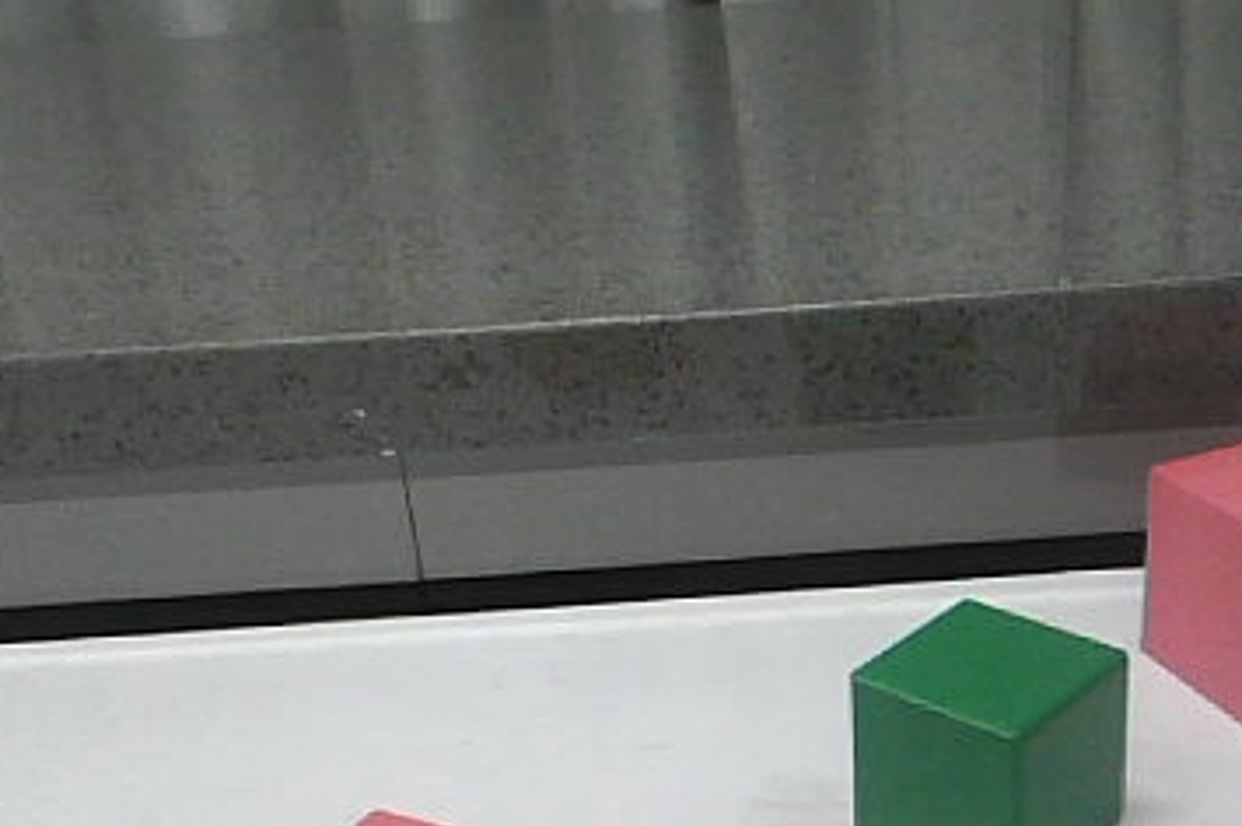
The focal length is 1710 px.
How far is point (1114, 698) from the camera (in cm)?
40.1
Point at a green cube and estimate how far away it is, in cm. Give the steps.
Position in the image: (991, 715)
Edge pixels: (855, 754), (1124, 754)
Apparent size = 1124 − 855 = 269 px
Actual size ≈ 6.4 cm
Distance = focal length × actual size / apparent size = 1710 × 6.4 / 269 = 40.7 cm
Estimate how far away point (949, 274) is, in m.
0.519
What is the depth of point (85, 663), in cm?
53.6
